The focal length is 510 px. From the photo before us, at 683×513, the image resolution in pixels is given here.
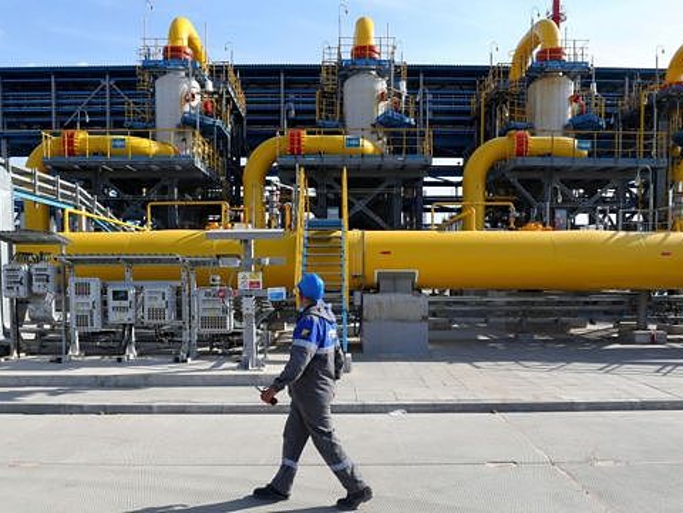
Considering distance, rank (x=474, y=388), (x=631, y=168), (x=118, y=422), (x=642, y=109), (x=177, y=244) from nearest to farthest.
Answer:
(x=118, y=422)
(x=474, y=388)
(x=177, y=244)
(x=631, y=168)
(x=642, y=109)

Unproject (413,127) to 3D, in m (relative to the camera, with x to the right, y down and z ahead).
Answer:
(2.92, -5.25, 20.89)

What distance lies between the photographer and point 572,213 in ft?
68.5

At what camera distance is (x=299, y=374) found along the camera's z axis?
12.2ft

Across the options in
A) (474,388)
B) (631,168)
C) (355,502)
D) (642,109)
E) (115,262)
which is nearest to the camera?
(355,502)

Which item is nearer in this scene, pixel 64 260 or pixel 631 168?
pixel 64 260

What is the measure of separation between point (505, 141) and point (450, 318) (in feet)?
32.5

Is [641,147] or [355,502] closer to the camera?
[355,502]

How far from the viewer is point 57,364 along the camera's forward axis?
8.29 m

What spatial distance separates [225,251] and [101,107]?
928 inches

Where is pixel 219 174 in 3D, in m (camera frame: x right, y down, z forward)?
(-5.64, -3.79, 23.72)

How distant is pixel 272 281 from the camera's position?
34.4 feet

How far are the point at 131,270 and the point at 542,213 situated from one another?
51.2ft

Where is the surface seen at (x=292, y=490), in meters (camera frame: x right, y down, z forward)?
(-0.41, 1.93, 4.23)

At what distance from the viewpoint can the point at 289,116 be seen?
92.1 ft

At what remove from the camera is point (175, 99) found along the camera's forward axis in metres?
20.5

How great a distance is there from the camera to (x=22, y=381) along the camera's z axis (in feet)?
24.4

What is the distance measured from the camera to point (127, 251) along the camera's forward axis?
10.3 m

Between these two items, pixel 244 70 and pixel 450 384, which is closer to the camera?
pixel 450 384

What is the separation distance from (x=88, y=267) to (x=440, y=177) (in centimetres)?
2347

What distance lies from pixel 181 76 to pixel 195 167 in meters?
3.96

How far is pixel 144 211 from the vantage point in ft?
71.5

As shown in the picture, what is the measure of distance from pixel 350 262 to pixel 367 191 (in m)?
10.6
